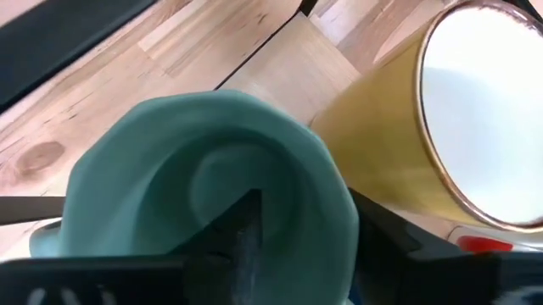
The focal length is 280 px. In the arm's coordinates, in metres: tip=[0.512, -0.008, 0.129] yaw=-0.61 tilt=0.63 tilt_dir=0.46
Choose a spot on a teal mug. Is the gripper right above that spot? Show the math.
Teal mug: at (213, 179)
Where the gripper would land: (237, 202)
Offset right in the image ≈ -0.033 m
Offset up in the image ≈ 0.009 m
Image right, in the arm's axes = (cos(yaw), sin(yaw)) = (cos(-0.61), sin(-0.61)) = (0.820, -0.573)
Image up, in the arm's axes = (-sin(yaw), cos(yaw)) = (0.573, 0.820)
Move = offset right × image right + offset up × image up = -0.033 × (0.820, -0.573) + 0.009 × (0.573, 0.820) = (-0.022, 0.026) m
New position = tip + move = (0.512, -0.008) + (-0.022, 0.026) = (0.490, 0.018) m
Length of the move = √((-0.022)² + 0.026²) = 0.034 m
Lined up (within 0.02 m)? 0.034 ≥ 0.02, so no
